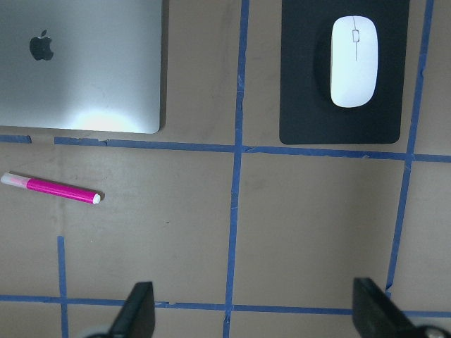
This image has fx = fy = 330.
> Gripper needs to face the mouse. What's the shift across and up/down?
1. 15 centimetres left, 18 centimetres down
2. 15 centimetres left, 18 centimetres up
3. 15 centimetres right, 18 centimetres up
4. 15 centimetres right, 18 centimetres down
3
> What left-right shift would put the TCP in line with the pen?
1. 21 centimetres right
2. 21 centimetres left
2
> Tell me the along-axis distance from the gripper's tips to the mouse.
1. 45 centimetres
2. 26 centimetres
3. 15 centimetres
2
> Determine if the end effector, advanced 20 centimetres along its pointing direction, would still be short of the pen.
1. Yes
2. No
1
